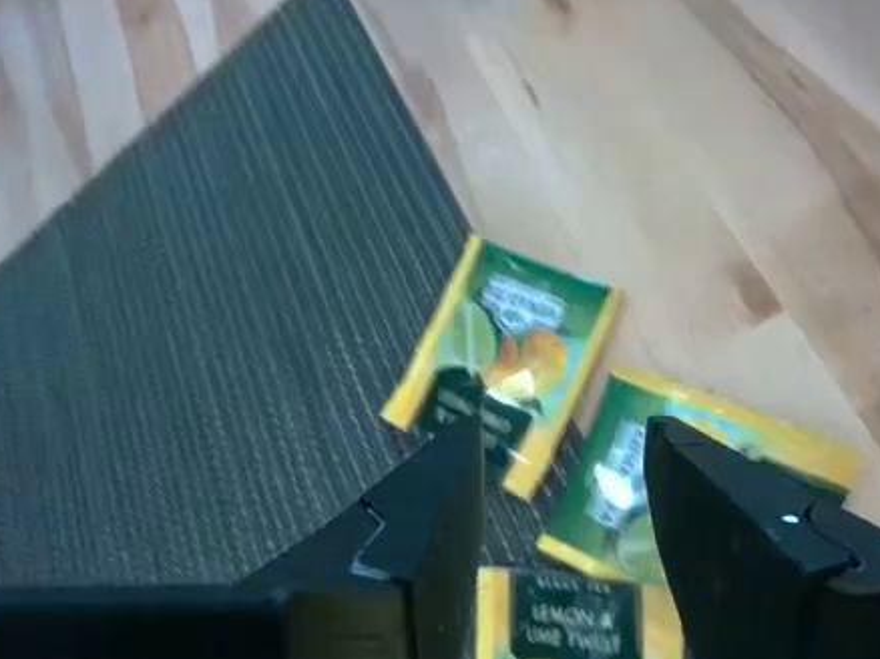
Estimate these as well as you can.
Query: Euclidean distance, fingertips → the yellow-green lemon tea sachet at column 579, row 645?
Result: 11.5 cm
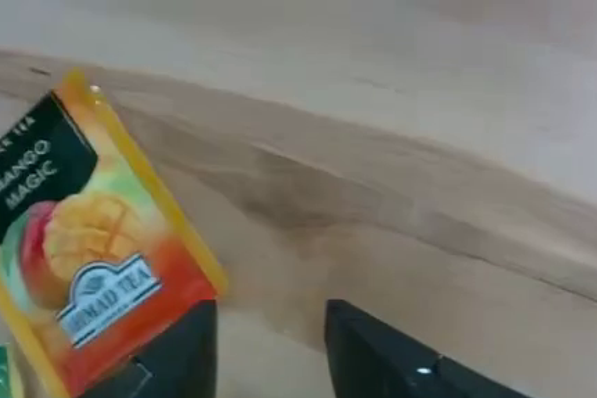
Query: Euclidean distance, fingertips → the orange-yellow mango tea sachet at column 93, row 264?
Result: 5.6 cm
